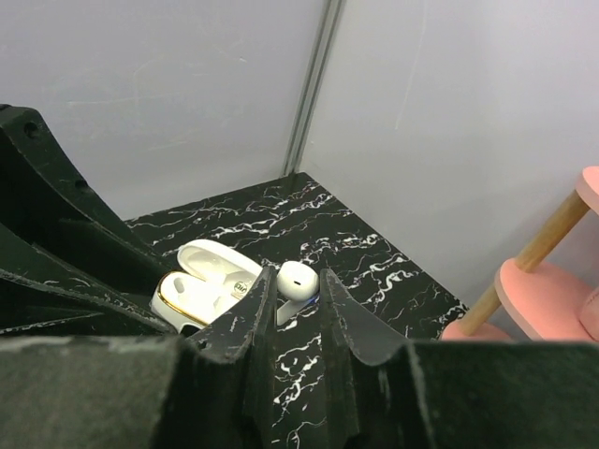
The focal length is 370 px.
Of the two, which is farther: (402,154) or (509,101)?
(402,154)

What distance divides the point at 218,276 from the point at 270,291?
0.080 m

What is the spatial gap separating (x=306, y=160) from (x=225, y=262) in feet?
2.595

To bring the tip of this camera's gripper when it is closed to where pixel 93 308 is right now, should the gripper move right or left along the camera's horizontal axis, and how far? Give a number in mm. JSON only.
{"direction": "left", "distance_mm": 93}

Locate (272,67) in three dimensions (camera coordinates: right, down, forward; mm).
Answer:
(-62, -327, 743)

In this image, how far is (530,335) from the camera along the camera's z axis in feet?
1.487

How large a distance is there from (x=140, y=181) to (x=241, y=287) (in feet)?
1.971

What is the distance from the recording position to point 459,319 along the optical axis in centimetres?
70.4

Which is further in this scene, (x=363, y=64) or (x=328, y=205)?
(x=328, y=205)

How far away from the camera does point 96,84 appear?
54.8 cm

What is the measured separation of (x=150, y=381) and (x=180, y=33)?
0.662 m

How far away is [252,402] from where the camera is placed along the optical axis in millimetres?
67

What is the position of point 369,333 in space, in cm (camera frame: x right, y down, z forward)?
(1.5, 2.3, 8.1)

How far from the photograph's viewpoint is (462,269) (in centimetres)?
71.9

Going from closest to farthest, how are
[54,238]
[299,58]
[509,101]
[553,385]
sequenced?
[553,385] → [54,238] → [509,101] → [299,58]

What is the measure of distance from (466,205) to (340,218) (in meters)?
0.283

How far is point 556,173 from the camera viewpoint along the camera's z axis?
0.555 metres

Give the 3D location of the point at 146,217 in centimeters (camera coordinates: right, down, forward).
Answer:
(-30.1, -2.1, 70.1)

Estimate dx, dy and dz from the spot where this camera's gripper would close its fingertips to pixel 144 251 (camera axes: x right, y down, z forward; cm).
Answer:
(-8.1, -0.7, 4.2)

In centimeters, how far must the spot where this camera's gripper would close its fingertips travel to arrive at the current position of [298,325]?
47.4

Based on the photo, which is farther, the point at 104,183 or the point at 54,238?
the point at 104,183

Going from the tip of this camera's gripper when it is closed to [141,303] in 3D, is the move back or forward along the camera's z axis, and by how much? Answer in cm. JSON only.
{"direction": "forward", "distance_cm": 5.4}

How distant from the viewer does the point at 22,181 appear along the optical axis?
0.166m

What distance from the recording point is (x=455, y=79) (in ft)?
2.022

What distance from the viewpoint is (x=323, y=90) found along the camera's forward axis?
83.5cm

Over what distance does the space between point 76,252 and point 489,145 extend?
622 millimetres

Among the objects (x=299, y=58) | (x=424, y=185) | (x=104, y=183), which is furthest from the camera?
(x=299, y=58)
